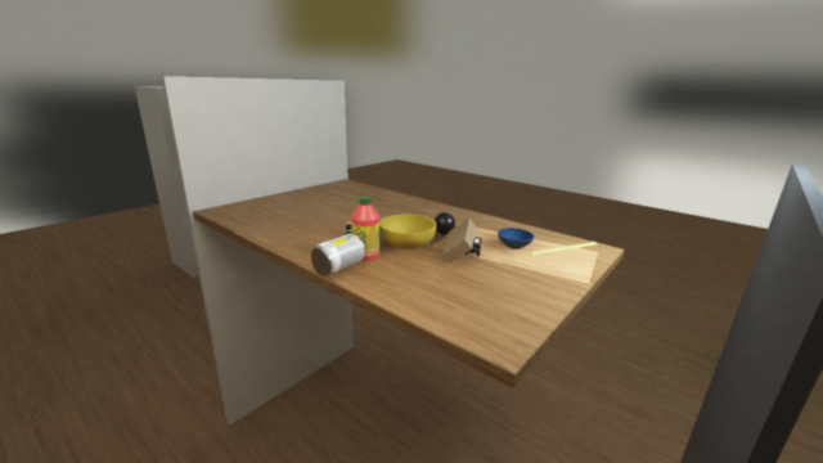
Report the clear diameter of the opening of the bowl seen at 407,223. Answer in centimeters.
15.2
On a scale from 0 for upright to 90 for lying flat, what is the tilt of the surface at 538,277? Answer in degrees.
90
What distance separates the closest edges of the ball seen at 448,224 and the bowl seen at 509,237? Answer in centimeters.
12.9
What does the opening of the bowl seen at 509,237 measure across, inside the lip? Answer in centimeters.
8.9
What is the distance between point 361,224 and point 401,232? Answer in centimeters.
22.2
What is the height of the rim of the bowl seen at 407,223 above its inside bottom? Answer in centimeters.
5.3
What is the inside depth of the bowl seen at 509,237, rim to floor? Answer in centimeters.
3.3
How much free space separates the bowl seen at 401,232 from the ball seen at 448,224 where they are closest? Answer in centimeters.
2.5
